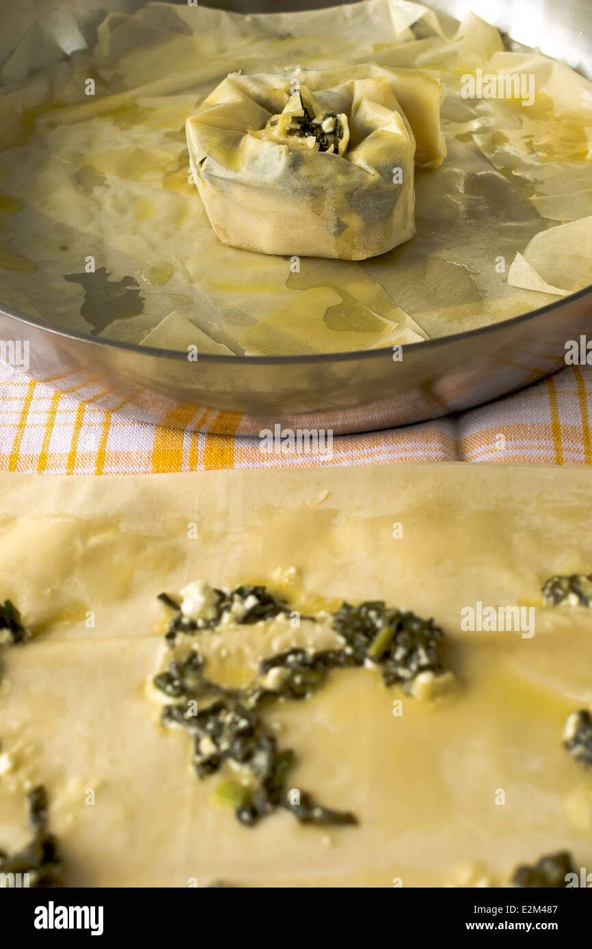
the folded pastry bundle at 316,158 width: 100 millimetres
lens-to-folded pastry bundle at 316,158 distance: 499 millimetres
